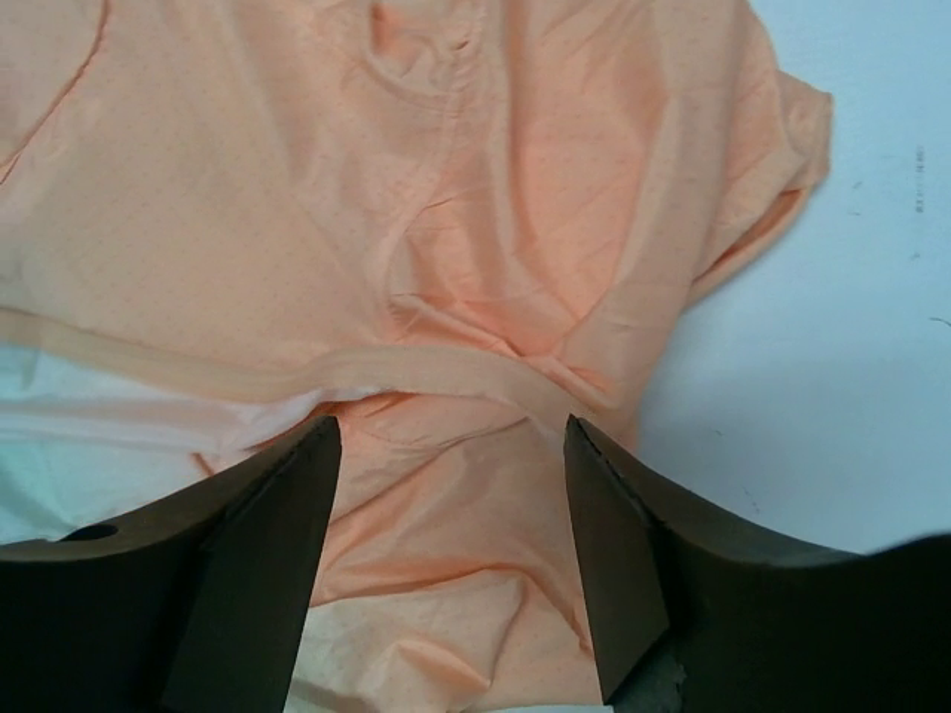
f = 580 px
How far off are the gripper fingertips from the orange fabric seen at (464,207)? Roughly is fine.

Close to 0.11 metres.

